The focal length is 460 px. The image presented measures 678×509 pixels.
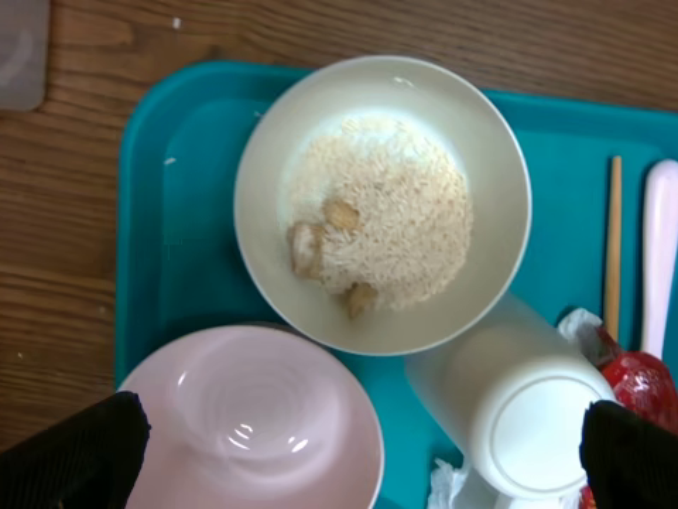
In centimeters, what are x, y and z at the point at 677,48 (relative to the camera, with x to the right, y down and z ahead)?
(17.5, -10.7, 22.6)

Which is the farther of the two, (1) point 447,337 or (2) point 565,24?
(2) point 565,24

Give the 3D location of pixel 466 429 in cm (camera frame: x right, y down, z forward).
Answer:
(4.7, 6.4, 16.5)

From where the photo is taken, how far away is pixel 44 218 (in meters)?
0.229

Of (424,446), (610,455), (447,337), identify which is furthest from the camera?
(424,446)

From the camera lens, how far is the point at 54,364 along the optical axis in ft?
0.786

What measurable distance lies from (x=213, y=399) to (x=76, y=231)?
10.7 cm

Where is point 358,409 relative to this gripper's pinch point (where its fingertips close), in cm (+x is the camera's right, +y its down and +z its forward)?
(0.4, 3.6, 11.1)

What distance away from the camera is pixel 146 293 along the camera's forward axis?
0.226m

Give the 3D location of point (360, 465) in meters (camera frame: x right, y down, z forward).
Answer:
(0.010, 0.096, 0.208)

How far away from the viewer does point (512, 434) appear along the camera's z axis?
6.15 inches

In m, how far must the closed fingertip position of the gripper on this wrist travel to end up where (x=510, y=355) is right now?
0.093

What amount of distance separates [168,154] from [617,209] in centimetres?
22.5

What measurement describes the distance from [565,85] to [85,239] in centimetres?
25.3

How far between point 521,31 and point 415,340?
161 mm

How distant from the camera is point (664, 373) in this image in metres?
0.187

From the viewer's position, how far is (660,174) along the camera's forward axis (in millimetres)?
223

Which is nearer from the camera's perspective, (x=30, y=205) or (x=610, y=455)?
(x=610, y=455)

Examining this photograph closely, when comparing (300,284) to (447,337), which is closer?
(447,337)

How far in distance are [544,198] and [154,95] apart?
193 millimetres

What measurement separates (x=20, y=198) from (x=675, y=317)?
34.3 centimetres

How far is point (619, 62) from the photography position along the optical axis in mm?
226

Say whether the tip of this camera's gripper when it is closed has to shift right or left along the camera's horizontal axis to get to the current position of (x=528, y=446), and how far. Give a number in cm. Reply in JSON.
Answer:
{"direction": "right", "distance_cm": 6.2}

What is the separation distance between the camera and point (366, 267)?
0.709 feet

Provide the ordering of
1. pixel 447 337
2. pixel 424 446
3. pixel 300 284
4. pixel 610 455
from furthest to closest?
pixel 424 446 > pixel 300 284 > pixel 447 337 > pixel 610 455

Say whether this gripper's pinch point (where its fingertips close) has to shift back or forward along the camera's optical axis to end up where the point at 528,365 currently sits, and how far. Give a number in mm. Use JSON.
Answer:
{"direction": "forward", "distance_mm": 63}

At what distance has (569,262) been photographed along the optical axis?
23.5cm
